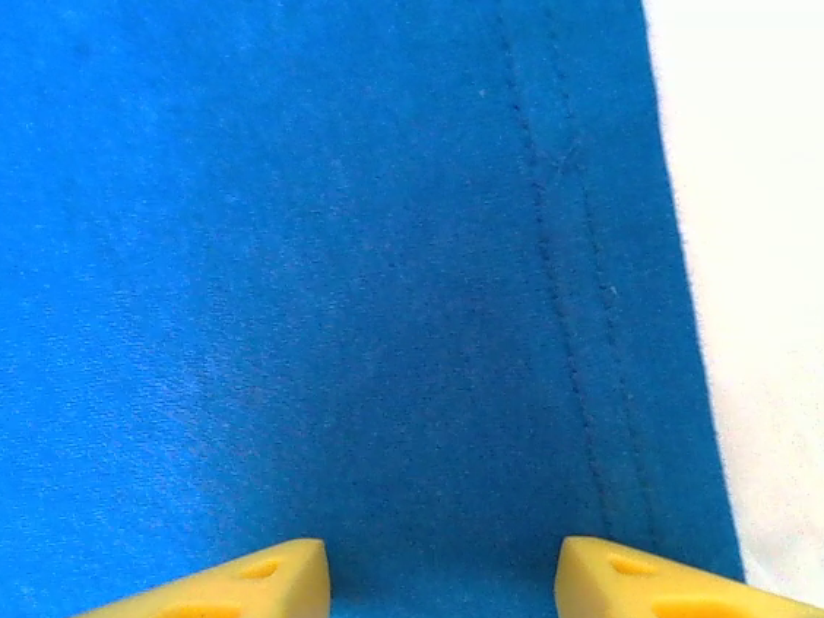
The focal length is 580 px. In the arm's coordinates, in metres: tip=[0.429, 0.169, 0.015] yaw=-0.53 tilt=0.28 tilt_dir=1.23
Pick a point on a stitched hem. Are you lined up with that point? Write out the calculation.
Stitched hem: pixel (588, 291)
Where the gripper would land: (444, 562)
Error right in the image ~ 0.021 m
Error up in the image ~ 0.045 m
Image right, in the arm's axes = (cos(yaw), sin(yaw)) = (cos(-0.53), sin(-0.53)) = (0.863, -0.506)
Image up, in the arm's axes = (-sin(yaw), cos(yaw)) = (0.506, 0.863)
Move = error right * image right + error up * image up = 0.021 * (0.863, -0.506) + 0.045 * (0.506, 0.863) = (0.041, 0.028) m
Target = tip + move = (0.429, 0.169) + (0.041, 0.028) = (0.470, 0.197) m
Distance to move = sqrt(0.041**2 + 0.028**2) = 0.050 m
Lined up (within 0.02 m)? 0.050 >= 0.02, so no
